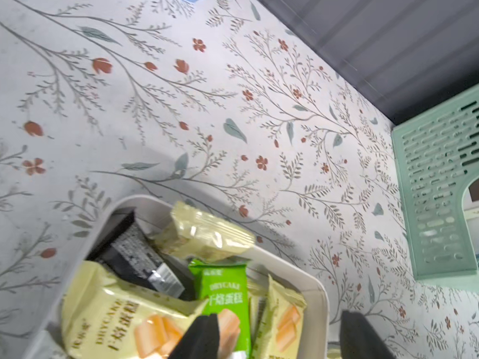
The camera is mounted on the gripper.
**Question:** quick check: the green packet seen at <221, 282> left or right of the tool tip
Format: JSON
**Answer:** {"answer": "left"}

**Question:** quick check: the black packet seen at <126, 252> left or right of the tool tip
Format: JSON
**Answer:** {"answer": "left"}

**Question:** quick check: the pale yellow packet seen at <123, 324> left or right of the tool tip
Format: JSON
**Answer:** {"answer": "left"}

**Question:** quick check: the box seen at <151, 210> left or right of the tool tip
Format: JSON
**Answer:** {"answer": "left"}

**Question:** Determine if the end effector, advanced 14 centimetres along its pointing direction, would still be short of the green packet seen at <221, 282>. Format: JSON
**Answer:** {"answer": false}

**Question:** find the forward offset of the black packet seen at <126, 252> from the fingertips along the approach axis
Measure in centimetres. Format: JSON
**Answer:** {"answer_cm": 8.3}

